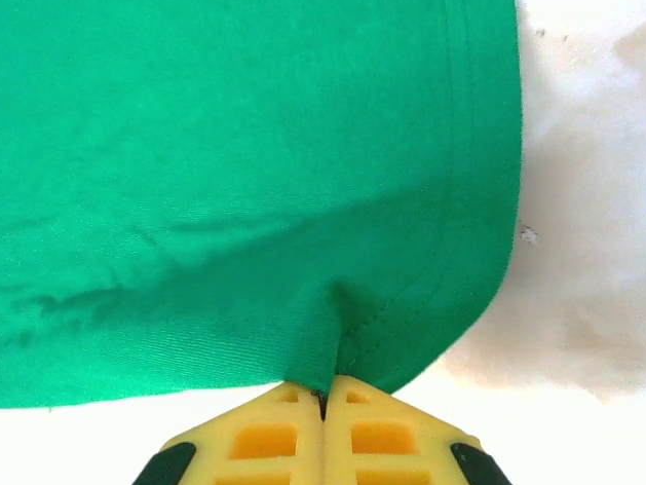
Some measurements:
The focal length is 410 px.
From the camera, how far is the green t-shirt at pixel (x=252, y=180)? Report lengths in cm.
15.2 cm
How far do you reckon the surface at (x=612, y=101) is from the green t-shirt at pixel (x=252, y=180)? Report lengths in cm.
11.6 cm
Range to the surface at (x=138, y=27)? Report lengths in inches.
7.0 in
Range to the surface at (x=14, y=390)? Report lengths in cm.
20.2 cm
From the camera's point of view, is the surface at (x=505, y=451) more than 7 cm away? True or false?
true
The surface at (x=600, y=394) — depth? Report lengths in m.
0.113 m
